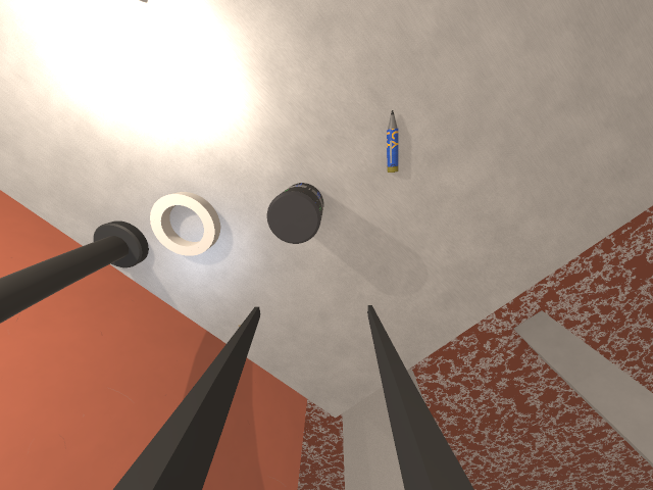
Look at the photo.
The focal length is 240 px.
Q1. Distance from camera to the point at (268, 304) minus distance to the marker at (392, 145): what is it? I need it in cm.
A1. 13.3 cm, approximately.

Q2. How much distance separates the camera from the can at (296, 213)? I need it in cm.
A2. That's 31.6 cm.

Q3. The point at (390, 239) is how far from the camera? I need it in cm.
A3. Roughly 44.0 cm from the viewpoint.

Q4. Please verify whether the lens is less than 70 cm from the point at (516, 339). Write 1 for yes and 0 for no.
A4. 0

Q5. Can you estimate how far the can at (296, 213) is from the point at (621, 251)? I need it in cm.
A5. Just about 171.9 cm.

